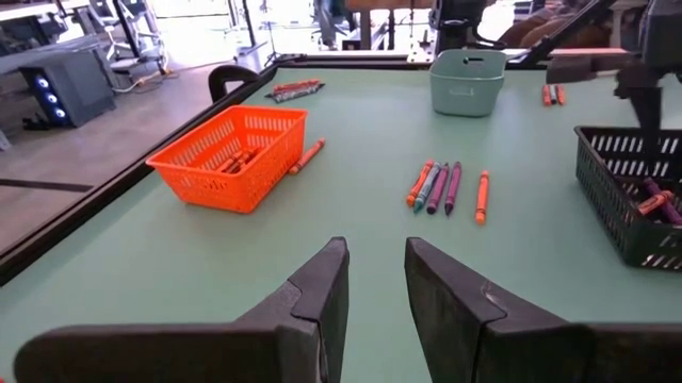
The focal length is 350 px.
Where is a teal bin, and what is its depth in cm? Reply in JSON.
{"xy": [467, 69], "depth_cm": 57.6}
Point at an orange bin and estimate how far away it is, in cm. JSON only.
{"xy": [263, 128], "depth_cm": 43.8}
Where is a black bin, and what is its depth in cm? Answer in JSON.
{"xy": [621, 159], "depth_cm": 36.3}
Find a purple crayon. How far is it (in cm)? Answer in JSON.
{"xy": [437, 195], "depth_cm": 33.9}
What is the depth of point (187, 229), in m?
0.34
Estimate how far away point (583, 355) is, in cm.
3.6
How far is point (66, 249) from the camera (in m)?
0.32
